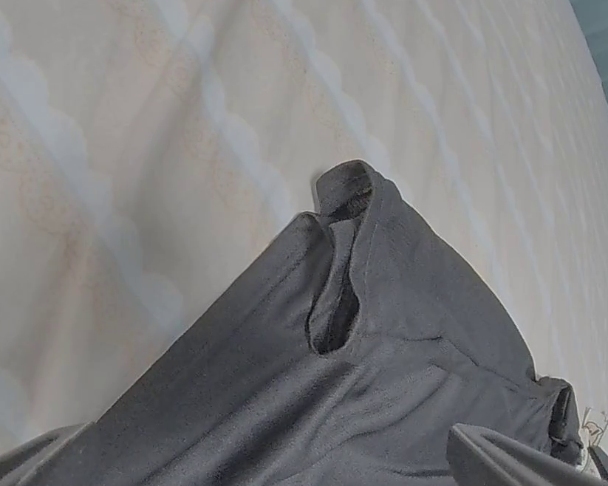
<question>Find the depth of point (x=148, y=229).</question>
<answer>The depth is 144 millimetres.</answer>
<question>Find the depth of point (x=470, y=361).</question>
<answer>The depth is 265 millimetres.</answer>
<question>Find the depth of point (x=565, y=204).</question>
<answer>The depth is 474 millimetres.</answer>
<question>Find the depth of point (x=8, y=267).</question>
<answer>The depth is 111 millimetres.</answer>
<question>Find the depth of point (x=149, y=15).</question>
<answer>The depth is 148 millimetres.</answer>
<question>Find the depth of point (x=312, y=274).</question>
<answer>The depth is 183 millimetres.</answer>
